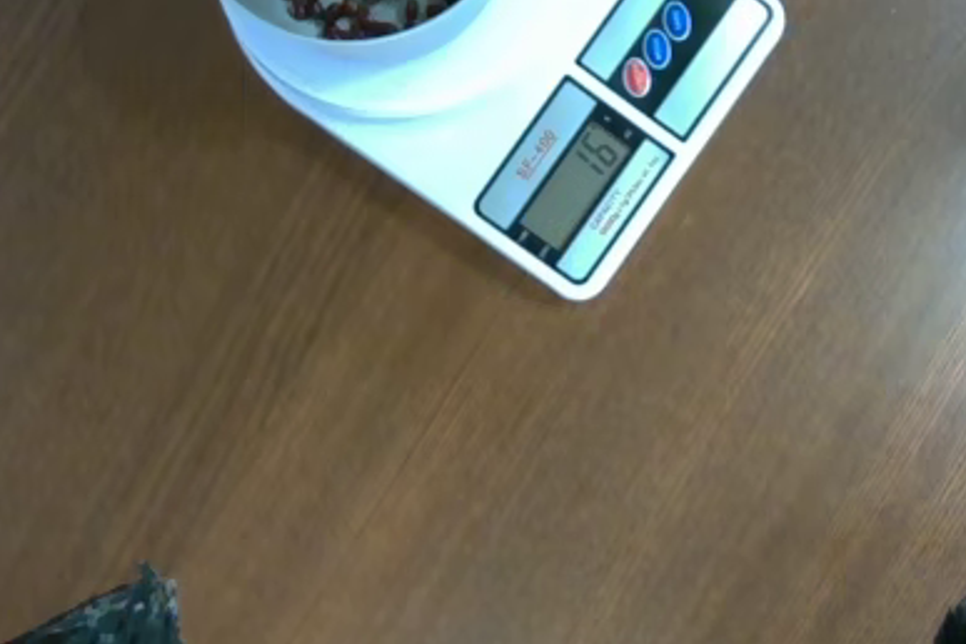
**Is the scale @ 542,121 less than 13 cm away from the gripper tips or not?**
no

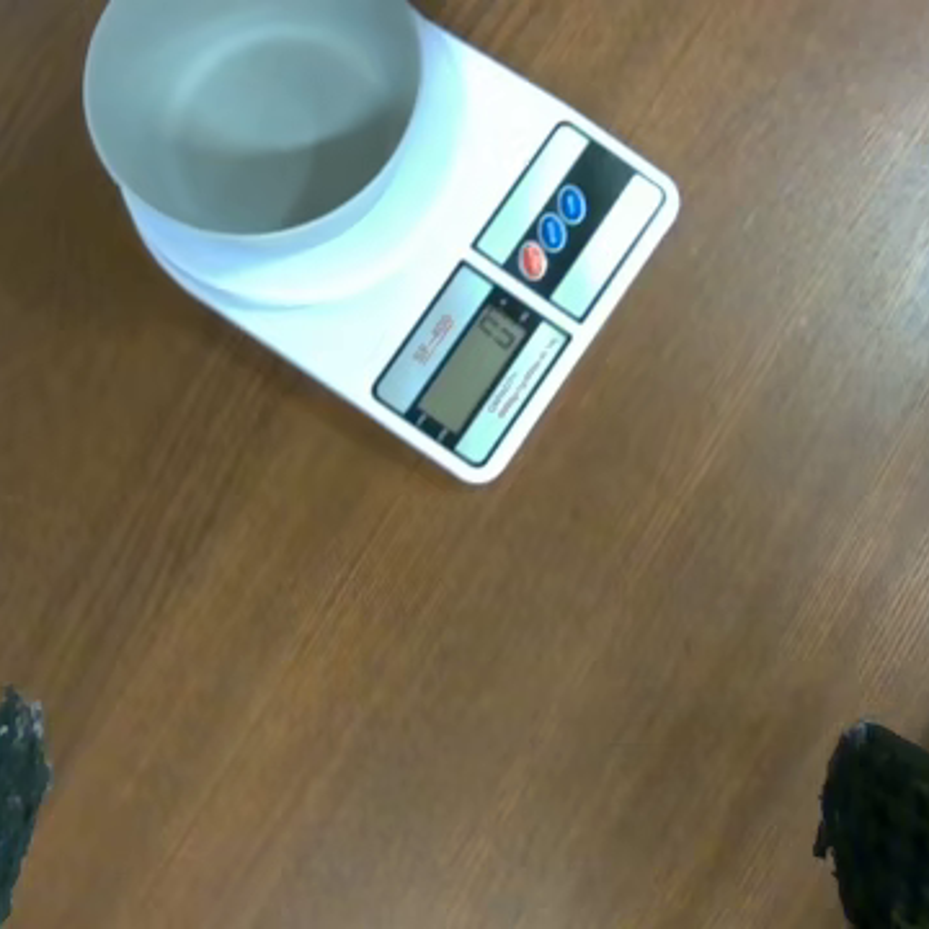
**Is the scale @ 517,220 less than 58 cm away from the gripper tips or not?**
yes

